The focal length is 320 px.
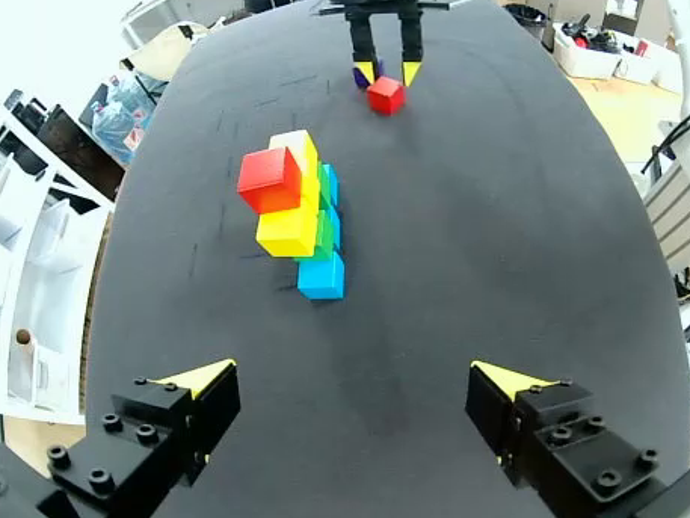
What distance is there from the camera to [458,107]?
0.321 m

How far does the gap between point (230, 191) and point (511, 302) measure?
30.9 cm

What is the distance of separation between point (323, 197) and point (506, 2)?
223.6 cm

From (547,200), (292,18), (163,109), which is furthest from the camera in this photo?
(292,18)

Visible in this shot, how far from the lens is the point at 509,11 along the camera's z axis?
122.5 centimetres

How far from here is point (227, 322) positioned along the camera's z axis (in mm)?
278

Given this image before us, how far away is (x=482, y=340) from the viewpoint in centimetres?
22.5

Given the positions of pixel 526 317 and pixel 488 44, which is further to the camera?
pixel 488 44

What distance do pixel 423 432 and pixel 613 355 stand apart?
0.176 metres

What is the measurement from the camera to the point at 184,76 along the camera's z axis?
515 mm

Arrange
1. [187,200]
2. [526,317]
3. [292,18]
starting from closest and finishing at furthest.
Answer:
[526,317]
[187,200]
[292,18]

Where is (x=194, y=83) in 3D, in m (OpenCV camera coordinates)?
(-0.287, -0.328, 0.485)

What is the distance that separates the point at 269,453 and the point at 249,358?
8.6 centimetres

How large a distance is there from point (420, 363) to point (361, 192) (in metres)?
0.166

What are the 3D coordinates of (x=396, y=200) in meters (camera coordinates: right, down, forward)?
(0.048, -0.055, 0.290)

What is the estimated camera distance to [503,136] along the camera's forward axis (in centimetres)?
29.3

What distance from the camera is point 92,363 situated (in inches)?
11.61

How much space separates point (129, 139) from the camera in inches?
64.39

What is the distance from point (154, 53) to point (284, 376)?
5.586ft

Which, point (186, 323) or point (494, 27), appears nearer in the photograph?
point (186, 323)

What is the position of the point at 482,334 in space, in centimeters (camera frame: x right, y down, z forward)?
(10.7, 5.9, 22.7)

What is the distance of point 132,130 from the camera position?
1628 millimetres

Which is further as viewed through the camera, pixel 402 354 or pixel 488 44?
pixel 488 44
